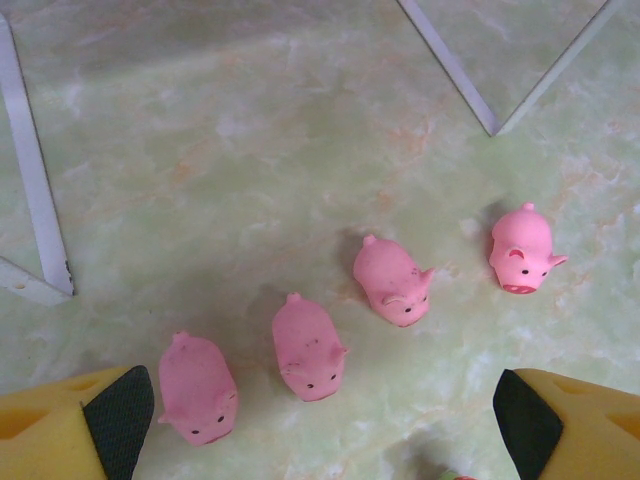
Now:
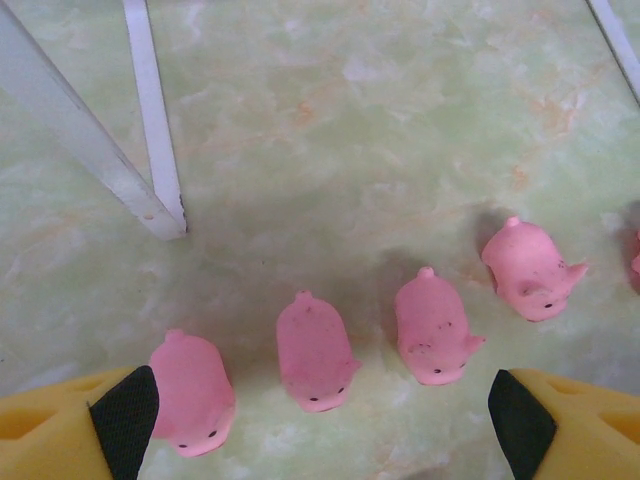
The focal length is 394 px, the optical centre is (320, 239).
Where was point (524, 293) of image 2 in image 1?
[383, 302]
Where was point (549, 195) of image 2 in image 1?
[411, 211]
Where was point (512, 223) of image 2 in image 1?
[369, 241]
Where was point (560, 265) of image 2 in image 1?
[413, 272]
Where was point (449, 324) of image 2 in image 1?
[316, 341]
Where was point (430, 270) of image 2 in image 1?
[296, 294]
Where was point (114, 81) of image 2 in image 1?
out of view
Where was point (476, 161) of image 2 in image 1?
[343, 191]
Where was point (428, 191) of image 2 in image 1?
[301, 224]
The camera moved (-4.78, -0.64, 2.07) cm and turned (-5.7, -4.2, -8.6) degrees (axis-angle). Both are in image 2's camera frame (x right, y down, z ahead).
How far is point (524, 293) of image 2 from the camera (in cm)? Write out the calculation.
Same point in image 1: (383, 302)
Lens distortion: small
With the camera's turn undone = (383, 302) rotated by (5.7, 4.2, 8.6) degrees = (405, 274)
Disparity in x = 405 - 524 = -119 px
Pixels from centre = 405 - 320 = 85 px
Depth = (focal length · move right - pixels from centre · move ahead) / disparity = (394 · (-4.78) - 85 · 2.07) / (-119) = (-1883.32 - 175.95) / (-119) = -2059.27 / (-119) = 17.3 cm
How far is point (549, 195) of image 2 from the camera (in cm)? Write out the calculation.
Same point in image 1: (411, 211)
Lens distortion: small
With the camera's turn undone = (411, 211) rotated by (5.7, 4.2, 8.6) degrees = (449, 187)
Disparity in x = 449 - 549 = -100 px
Pixels from centre = 449 - 320 = 129 px
Depth = (focal length · move right - pixels from centre · move ahead) / disparity = (394 · (-4.78) - 129 · 2.07) / (-100) = (-1883.32 - 267.03) / (-100) = -2150.35 / (-100) = 21.5 cm
